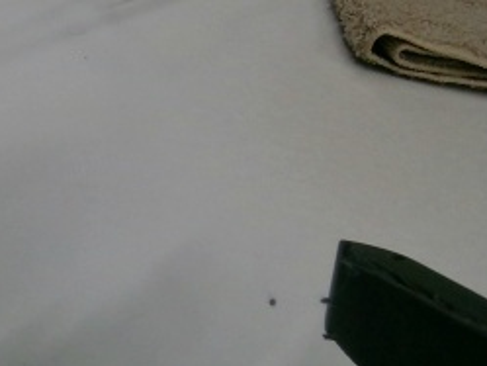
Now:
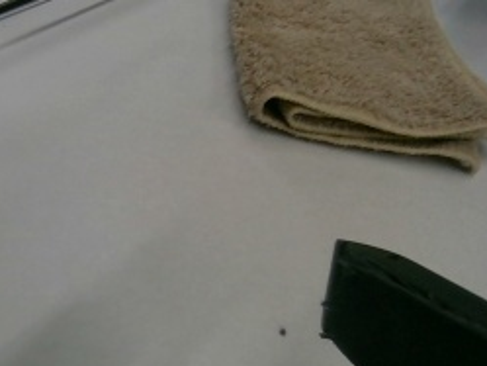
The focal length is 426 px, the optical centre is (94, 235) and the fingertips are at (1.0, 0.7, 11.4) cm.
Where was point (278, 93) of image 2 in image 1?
[389, 31]
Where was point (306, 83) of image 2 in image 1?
[410, 26]
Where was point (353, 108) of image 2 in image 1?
[454, 47]
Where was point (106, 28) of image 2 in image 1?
out of view
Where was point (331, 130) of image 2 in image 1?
[432, 68]
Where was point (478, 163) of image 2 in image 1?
out of view
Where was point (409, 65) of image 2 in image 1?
out of view
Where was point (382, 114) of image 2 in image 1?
[481, 52]
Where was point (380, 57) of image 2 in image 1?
[472, 14]
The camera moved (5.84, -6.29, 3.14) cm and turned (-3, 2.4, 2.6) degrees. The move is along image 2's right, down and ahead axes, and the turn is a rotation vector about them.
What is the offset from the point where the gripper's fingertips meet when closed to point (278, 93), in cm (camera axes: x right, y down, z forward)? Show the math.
Match in image 1: (389, 31)
Lens distortion: small
With the camera's turn undone = (389, 31) rotated by (3, -2.4, -2.6) degrees = (361, -4)
Disparity in y = -4 - 93 = -97 px
Pixels from centre = -4 - 235 = -239 px
Depth = (focal length · move down - pixels from centre · move ahead) / disparity = (426 · (-6.29) - (-239) · 3.14) / (-97) = (-2679.54 - (-750.46)) / (-97) = -1929.08 / (-97) = 19.9 cm
Right of the camera = (x - centre x) · depth / focal length = (278 - 94) · 19.9 / 426 = 8.6 cm
Down from the camera = (y - centre y) · depth / focal length = (93 - 235) · 19.9 / 426 = -6.6 cm
From the fingertips = (right, down, depth) - fingertips = (8.6, -6.6, 19.9) - (1.0, 0.7, 11.4) = (7.6, -7.3, 8.5) cm
Between the fingers? no
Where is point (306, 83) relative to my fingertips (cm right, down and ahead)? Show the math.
Match in image 1: (410, 26)
Lens distortion: small
With the camera's turn undone = (410, 26) rotated by (3, -2.4, -2.6) degrees = (381, -10)
Disparity in y = -10 - 83 = -93 px
Pixels from centre = -10 - 235 = -245 px
Depth = (focal length · move down - pixels from centre · move ahead) / disparity = (426 · (-6.29) - (-245) · 3.14) / (-93) = (-2679.54 - (-769.3)) / (-93) = -1910.24 / (-93) = 20.5 cm
Right of the camera = (x - centre x) · depth / focal length = (306 - 94) · 20.5 / 426 = 10.2 cm
Down from the camera = (y - centre y) · depth / focal length = (83 - 235) · 20.5 / 426 = -7.3 cm
From the fingertips = (right, down, depth) - fingertips = (10.2, -7.3, 20.5) - (1.0, 0.7, 11.4) = (9.2, -8.0, 9.1) cm
Between the fingers? no
